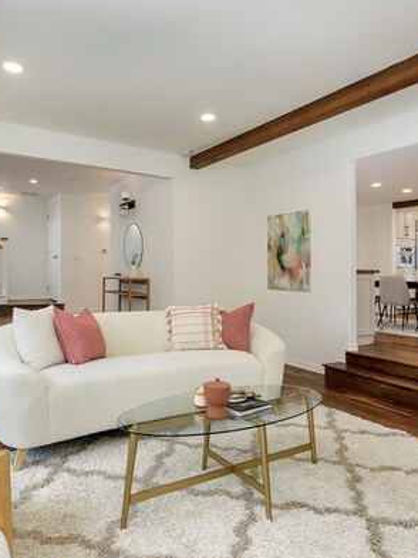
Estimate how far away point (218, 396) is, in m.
2.143
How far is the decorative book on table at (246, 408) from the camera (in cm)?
220.1
